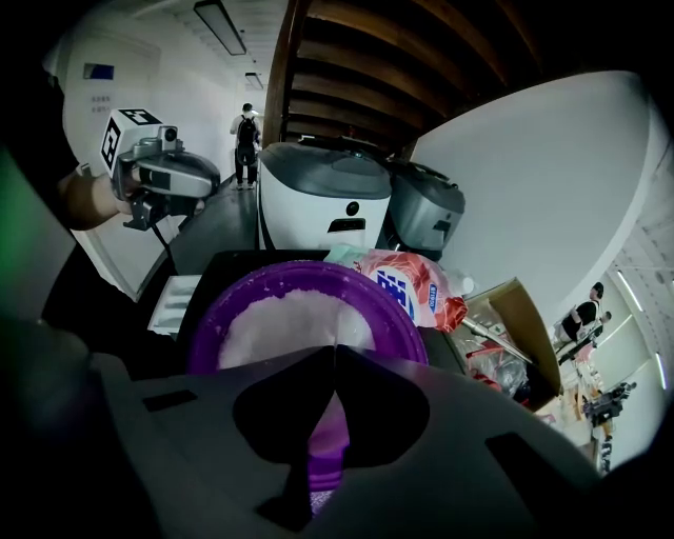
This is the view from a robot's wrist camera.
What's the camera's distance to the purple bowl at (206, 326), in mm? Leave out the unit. 109
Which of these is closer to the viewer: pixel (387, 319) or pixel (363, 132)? pixel (387, 319)
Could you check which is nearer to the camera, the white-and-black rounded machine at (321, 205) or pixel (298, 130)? white-and-black rounded machine at (321, 205)
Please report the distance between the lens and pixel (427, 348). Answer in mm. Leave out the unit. 285
